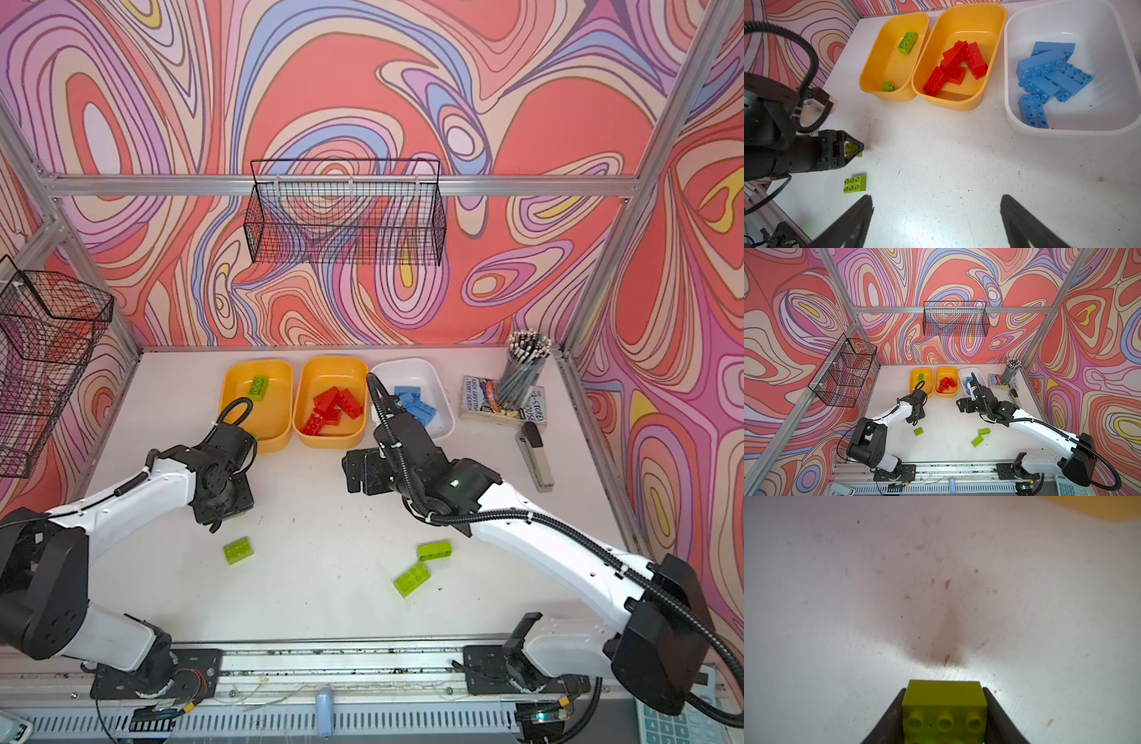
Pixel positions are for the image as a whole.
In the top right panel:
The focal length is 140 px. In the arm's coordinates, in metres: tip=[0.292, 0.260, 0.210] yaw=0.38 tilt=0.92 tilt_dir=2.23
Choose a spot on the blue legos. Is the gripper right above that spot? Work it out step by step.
Blue legos: pixel (1049, 70)
Spot straight below the gripper: (967, 192)
Offset right in the picture: about 0.168 m
Offset up in the picture: about 0.186 m
Picture right, in the arm's axes = (cos(yaw), sin(yaw)) = (cos(0.38), sin(0.38)) = (0.929, 0.371)
Picture up, in the arm's axes = (-sin(yaw), cos(yaw)) = (-0.371, 0.929)
Move = offset right * picture right + offset up * picture up = 0.168 * (0.929, 0.371) + 0.186 * (-0.371, 0.929) = (0.087, 0.235) m
Goal = tip + move = (0.292, 0.260) + (0.087, 0.235) = (0.379, 0.495) m
Distance to move = sqrt(0.087^2 + 0.235^2) = 0.251 m
Lined up (within 0.02 m)? 0.251 >= 0.02, so no
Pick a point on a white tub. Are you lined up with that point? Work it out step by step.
White tub: pixel (1066, 21)
Spot straight below the gripper: (967, 192)
Offset right in the picture: about 0.230 m
Offset up in the picture: about 0.296 m
Picture right, in the arm's axes = (cos(yaw), sin(yaw)) = (cos(0.38), sin(0.38)) = (0.929, 0.371)
Picture up, in the arm's axes = (-sin(yaw), cos(yaw)) = (-0.371, 0.929)
Move = offset right * picture right + offset up * picture up = 0.230 * (0.929, 0.371) + 0.296 * (-0.371, 0.929) = (0.104, 0.360) m
Goal = tip + move = (0.292, 0.260) + (0.104, 0.360) = (0.396, 0.620) m
Distance to move = sqrt(0.104^2 + 0.360^2) = 0.375 m
Lined up (within 0.02 m)? 0.375 >= 0.02, so no
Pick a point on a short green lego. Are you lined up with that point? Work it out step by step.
Short green lego: pixel (888, 86)
Spot straight below the gripper: (967, 192)
Offset right in the picture: about -0.180 m
Offset up in the picture: about 0.241 m
Picture right, in the arm's axes = (cos(yaw), sin(yaw)) = (cos(0.38), sin(0.38)) = (0.929, 0.371)
Picture up, in the arm's axes = (-sin(yaw), cos(yaw)) = (-0.371, 0.929)
Move = offset right * picture right + offset up * picture up = -0.180 * (0.929, 0.371) + 0.241 * (-0.371, 0.929) = (-0.257, 0.157) m
Goal = tip + move = (0.292, 0.260) + (-0.257, 0.157) = (0.035, 0.417) m
Distance to move = sqrt((-0.257)^2 + 0.157^2) = 0.301 m
Lined up (within 0.02 m)? 0.301 >= 0.02, so no
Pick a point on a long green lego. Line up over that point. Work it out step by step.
Long green lego: pixel (907, 42)
Spot straight below the gripper: (967, 192)
Offset right in the picture: about -0.139 m
Offset up in the picture: about 0.390 m
Picture right, in the arm's axes = (cos(yaw), sin(yaw)) = (cos(0.38), sin(0.38)) = (0.929, 0.371)
Picture up, in the arm's axes = (-sin(yaw), cos(yaw)) = (-0.371, 0.929)
Move = offset right * picture right + offset up * picture up = -0.139 * (0.929, 0.371) + 0.390 * (-0.371, 0.929) = (-0.274, 0.311) m
Goal = tip + move = (0.292, 0.260) + (-0.274, 0.311) = (0.018, 0.571) m
Distance to move = sqrt((-0.274)^2 + 0.311^2) = 0.414 m
Lined up before moving (within 0.02 m)? 0.414 >= 0.02, so no
